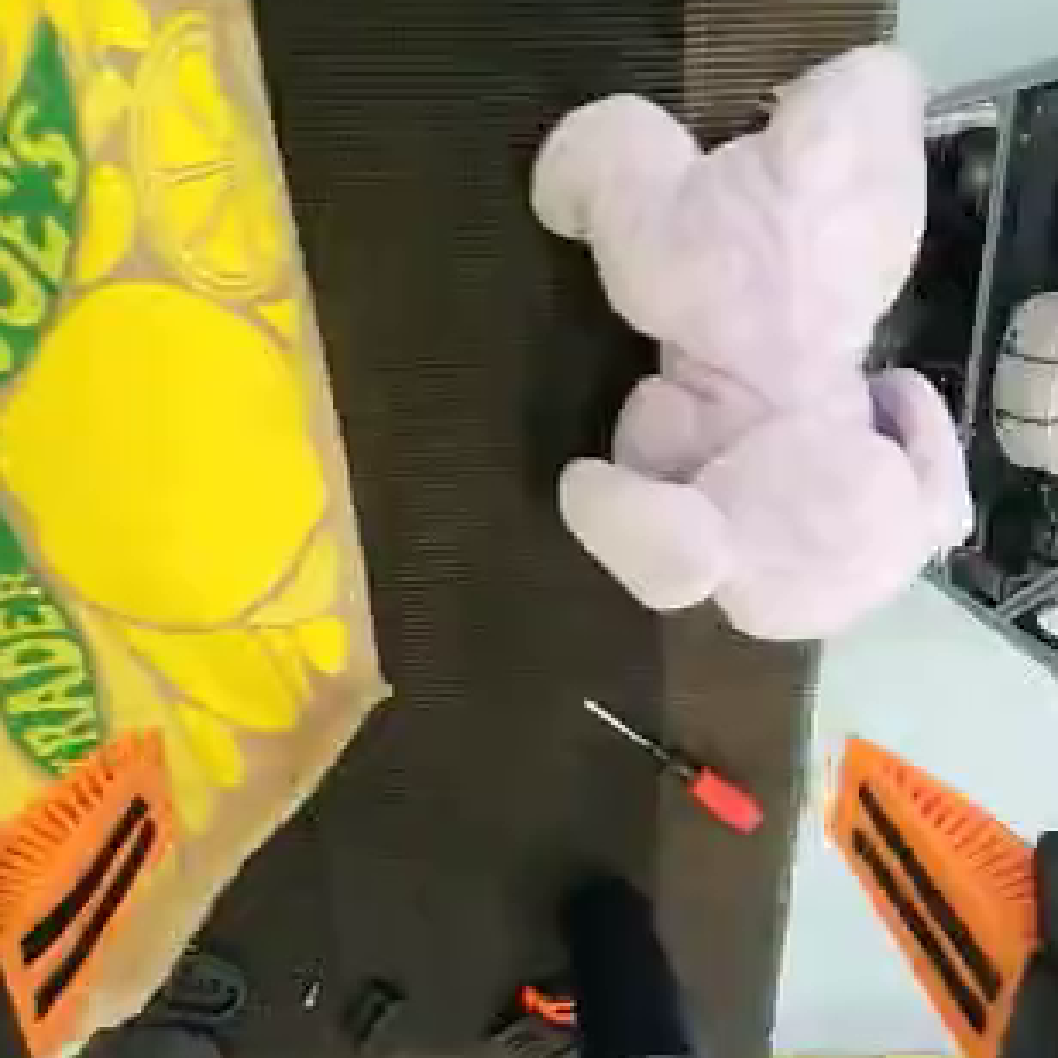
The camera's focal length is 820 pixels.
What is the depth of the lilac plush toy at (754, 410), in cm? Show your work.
Actual size: about 23.3 cm
Endpoints: (724, 144), (781, 636)
Size in the image = sqrt((781 - 724)^2 + (636 - 144)^2) = 495 px
Depth = focal length * actual size / size in the image = 820 * 23.3 / 495 = 38.6 cm
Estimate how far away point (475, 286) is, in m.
0.493
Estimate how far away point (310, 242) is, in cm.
47.8
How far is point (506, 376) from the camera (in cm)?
51.3
